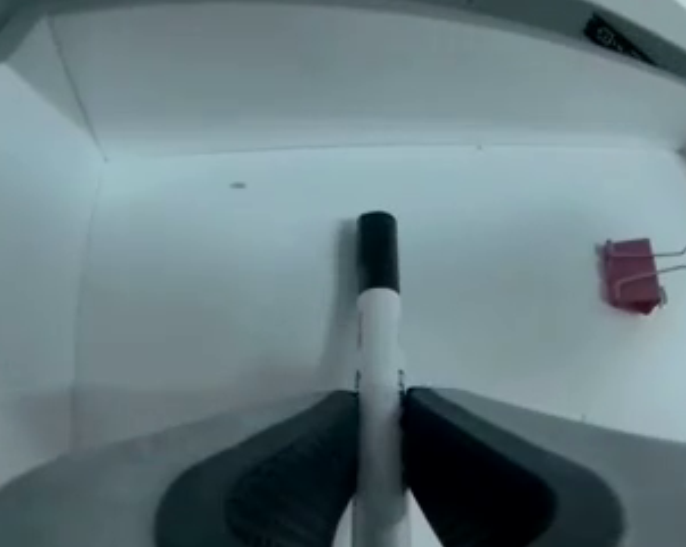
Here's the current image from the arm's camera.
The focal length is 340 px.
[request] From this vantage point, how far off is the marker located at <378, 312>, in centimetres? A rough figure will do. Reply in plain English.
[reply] The marker located at <378, 312> lies at roughly 13 cm from the camera.
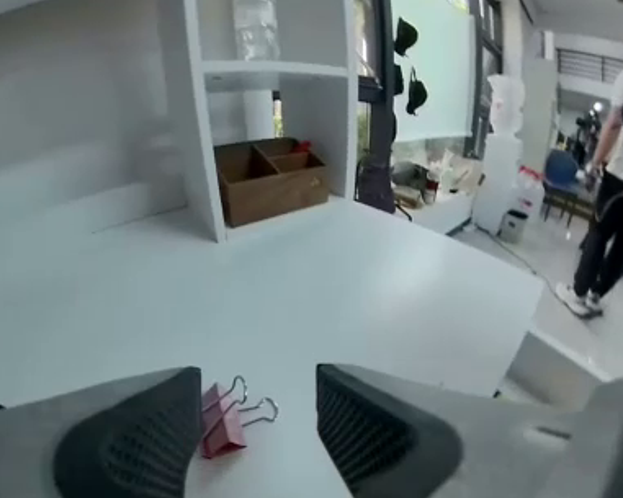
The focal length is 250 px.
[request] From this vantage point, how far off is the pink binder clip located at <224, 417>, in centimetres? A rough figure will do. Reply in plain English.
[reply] The pink binder clip located at <224, 417> lies at roughly 13 cm from the camera.
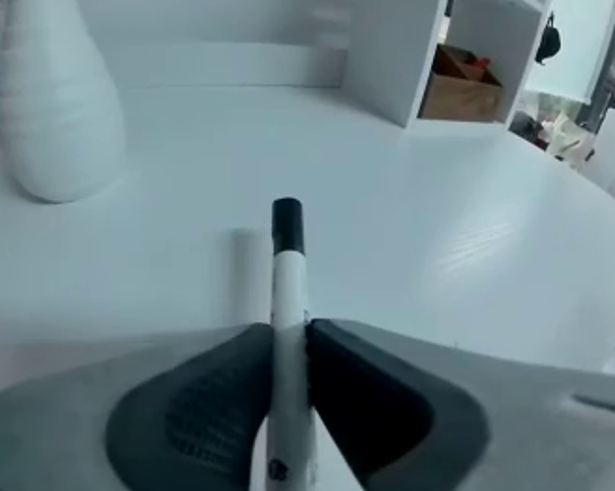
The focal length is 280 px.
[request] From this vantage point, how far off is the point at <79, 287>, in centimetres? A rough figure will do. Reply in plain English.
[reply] The point at <79, 287> lies at roughly 14 cm from the camera.
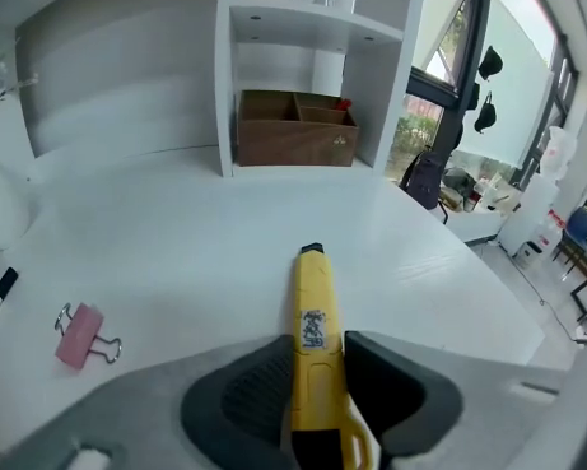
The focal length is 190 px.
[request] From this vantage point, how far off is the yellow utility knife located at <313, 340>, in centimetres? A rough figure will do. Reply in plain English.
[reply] The yellow utility knife located at <313, 340> lies at roughly 10 cm from the camera.
